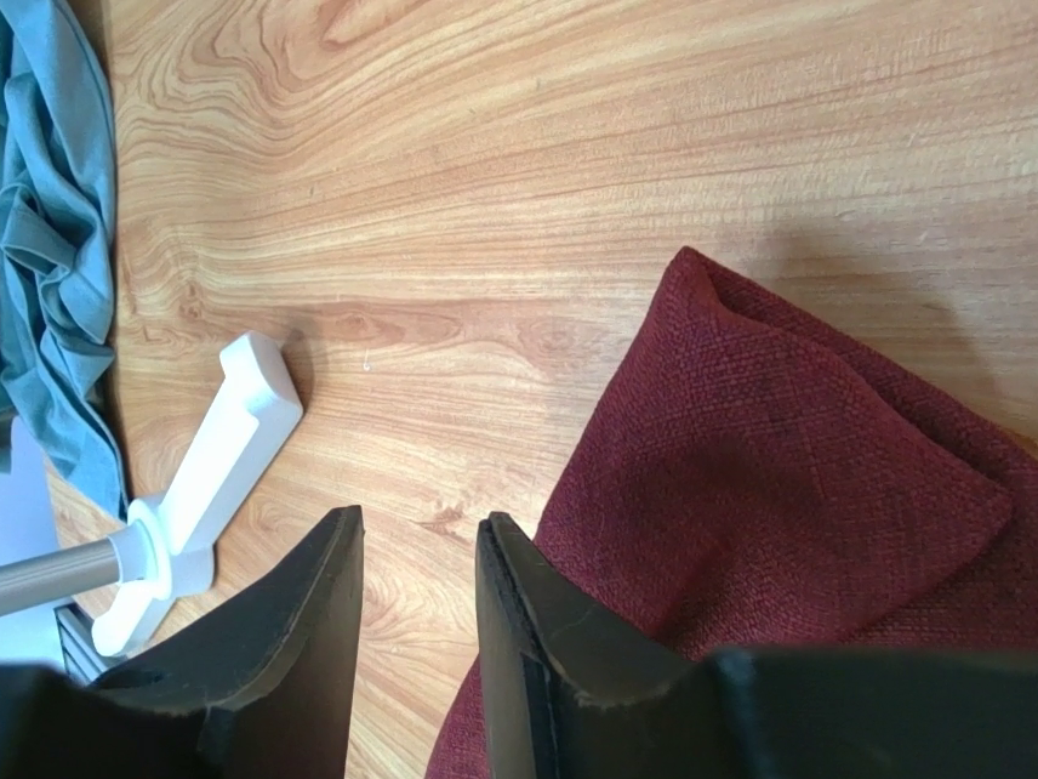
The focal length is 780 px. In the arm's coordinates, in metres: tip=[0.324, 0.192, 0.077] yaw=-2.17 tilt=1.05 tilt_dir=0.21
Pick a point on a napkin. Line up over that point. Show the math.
Napkin: at (820, 492)
Spot straight below the gripper: (626, 464)
Offset right in the picture ≈ 0.061 m
Offset up in the picture ≈ 0.015 m, ignoring height (the point only appears below the landing spot because of the viewpoint)
Picture right, in the arm's axes = (cos(yaw), sin(yaw)) = (cos(-2.17), sin(-2.17)) = (-0.564, -0.826)
Picture up, in the arm's axes = (-sin(yaw), cos(yaw)) = (0.826, -0.564)
Move = offset right × picture right + offset up × picture up = 0.061 × (-0.564, -0.826) + 0.015 × (0.826, -0.564) = (-0.022, -0.059) m
Goal = tip + move = (0.324, 0.192) + (-0.022, -0.059) = (0.302, 0.133) m
Distance to move = √((-0.022)² + (-0.059)²) = 0.063 m
Already lined up (within 0.02 m)? 0.063 ≥ 0.02, so no
